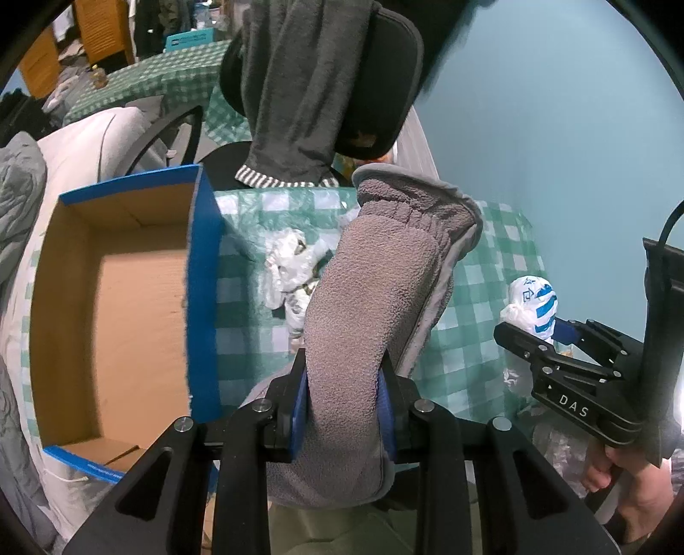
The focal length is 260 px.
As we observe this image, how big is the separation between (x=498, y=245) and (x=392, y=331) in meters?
0.388

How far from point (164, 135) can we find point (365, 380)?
1.578 meters

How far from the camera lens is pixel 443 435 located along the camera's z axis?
6.2 centimetres

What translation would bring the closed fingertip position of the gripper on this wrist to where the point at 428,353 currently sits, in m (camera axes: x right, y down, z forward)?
(0.113, 0.049, 0.187)

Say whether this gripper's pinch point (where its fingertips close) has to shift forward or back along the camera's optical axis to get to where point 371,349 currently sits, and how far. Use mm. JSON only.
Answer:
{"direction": "back", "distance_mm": 28}

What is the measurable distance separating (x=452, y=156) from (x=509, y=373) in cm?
74.4

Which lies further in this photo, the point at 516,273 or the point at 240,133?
the point at 240,133

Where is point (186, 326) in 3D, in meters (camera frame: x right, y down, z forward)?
(-0.115, 0.029, 0.170)

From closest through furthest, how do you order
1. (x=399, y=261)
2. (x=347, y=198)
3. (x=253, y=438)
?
(x=253, y=438), (x=399, y=261), (x=347, y=198)

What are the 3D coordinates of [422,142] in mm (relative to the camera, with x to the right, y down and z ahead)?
(312, -558, 862)

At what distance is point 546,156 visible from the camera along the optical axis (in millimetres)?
356

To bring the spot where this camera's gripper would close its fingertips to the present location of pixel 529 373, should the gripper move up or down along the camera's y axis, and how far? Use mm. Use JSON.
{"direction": "down", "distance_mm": 29}

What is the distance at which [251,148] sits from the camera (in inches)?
22.40

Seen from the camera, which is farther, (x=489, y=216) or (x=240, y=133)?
(x=240, y=133)

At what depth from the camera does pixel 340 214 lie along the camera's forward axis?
34.3 centimetres

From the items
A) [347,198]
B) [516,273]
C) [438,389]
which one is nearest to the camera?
[438,389]

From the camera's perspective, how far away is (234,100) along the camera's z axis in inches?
18.90

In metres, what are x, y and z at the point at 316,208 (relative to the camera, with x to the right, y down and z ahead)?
(-0.032, -0.106, 0.338)

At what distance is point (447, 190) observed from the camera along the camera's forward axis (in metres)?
0.119

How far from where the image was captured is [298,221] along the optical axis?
0.329 meters

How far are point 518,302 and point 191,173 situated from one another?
30.7 cm

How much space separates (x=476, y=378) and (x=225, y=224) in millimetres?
400

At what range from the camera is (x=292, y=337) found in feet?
0.880

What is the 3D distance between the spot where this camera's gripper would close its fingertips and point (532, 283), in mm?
155

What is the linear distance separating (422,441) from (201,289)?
0.732 feet

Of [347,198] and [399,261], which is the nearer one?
[399,261]

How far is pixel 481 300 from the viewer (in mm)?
355
